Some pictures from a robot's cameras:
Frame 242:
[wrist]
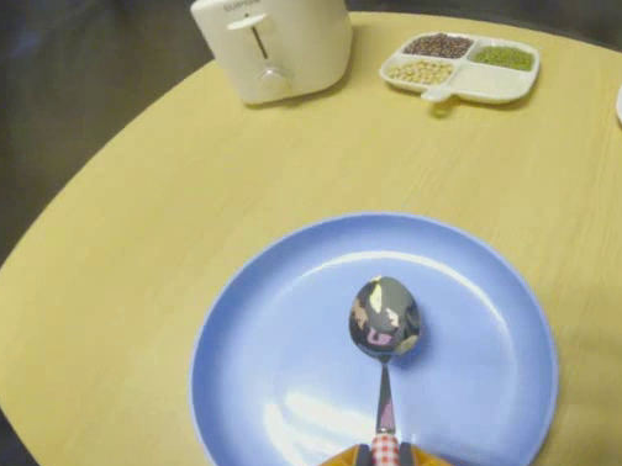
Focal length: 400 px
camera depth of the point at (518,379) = 0.18m
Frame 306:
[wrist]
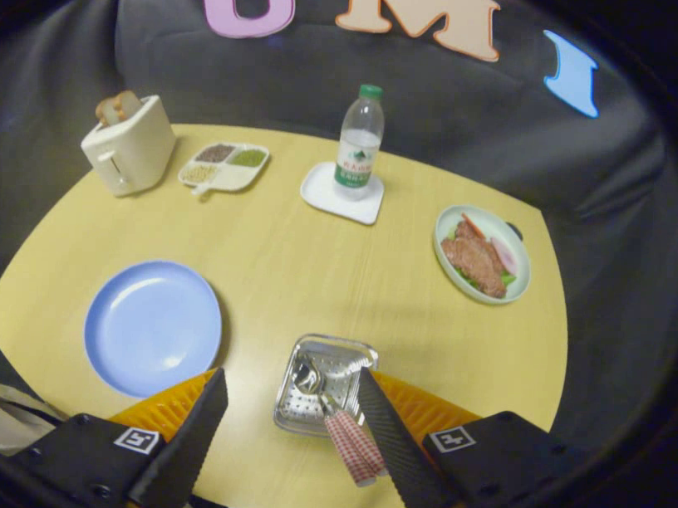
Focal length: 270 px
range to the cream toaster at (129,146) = 0.34m
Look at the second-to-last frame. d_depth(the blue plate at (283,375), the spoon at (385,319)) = 0.05m
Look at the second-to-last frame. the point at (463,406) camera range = 0.19m
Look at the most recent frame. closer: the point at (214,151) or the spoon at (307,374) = the spoon at (307,374)
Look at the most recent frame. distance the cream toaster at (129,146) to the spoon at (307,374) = 0.50m
